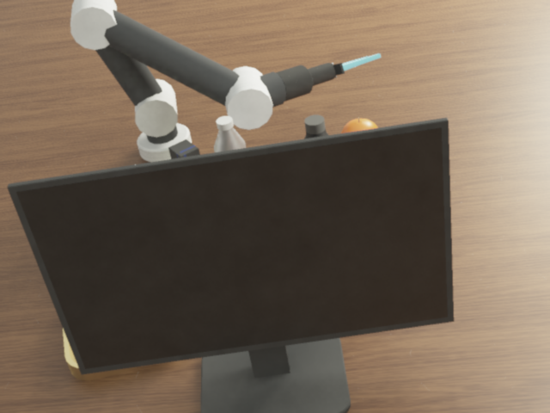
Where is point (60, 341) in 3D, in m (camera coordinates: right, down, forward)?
(-0.359, 0.225, 1.452)

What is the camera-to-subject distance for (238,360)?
4.407ft

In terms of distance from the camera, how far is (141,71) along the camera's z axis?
5.776 feet

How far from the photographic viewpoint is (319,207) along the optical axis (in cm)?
111.7

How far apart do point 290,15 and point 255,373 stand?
1.316 m

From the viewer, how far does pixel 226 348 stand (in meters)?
1.255

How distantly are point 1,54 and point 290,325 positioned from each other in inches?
61.22

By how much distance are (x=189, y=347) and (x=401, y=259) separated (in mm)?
331

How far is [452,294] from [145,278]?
1.404ft

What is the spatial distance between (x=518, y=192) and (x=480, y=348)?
404 millimetres

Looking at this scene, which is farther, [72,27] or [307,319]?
[72,27]

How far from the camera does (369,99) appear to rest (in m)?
1.947

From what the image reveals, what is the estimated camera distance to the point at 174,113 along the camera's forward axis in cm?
179.8

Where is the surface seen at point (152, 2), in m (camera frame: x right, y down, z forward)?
(-0.366, -0.609, 2.588)

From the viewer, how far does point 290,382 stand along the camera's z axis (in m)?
1.293

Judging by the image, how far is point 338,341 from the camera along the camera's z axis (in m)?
1.347

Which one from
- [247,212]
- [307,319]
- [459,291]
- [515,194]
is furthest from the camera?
[515,194]

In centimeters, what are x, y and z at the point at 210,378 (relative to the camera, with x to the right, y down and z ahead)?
(-9.8, 26.2, 132.2)

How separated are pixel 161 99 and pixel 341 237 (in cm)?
75.7

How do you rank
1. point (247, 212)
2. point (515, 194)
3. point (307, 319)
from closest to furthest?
point (247, 212), point (307, 319), point (515, 194)

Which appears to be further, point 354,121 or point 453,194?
point 354,121

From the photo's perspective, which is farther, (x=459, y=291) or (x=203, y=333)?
(x=459, y=291)

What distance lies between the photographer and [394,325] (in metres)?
1.249
